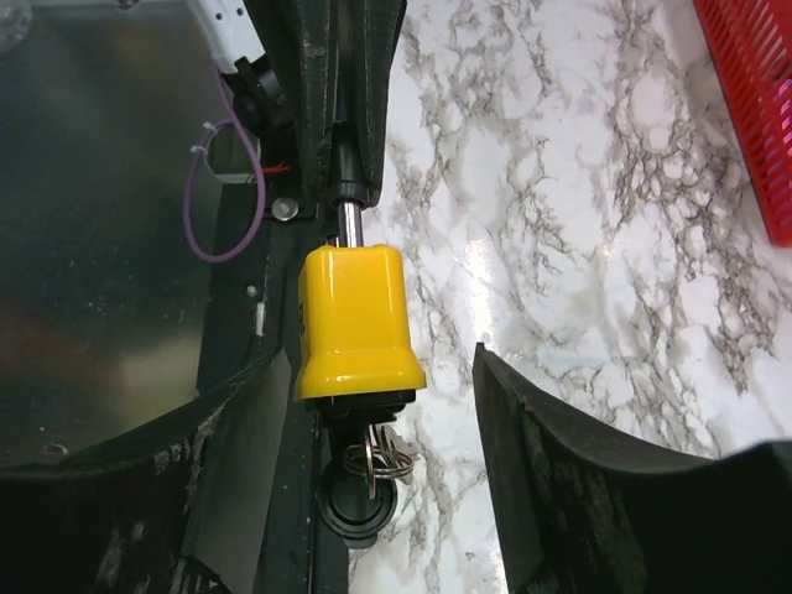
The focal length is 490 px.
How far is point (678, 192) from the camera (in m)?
0.541
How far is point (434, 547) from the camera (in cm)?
43.4
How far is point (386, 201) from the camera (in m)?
0.555
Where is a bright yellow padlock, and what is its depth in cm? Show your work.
Location: (353, 296)
Opposite edges: (347, 248), (362, 394)
Size in pixels = sqrt((362 - 347)^2 + (394 - 248)^2) = 147 px
Real size: about 3.4 cm
Depth = focal length * real size / size in pixels = 490 * 3.4 / 147 = 11.3 cm
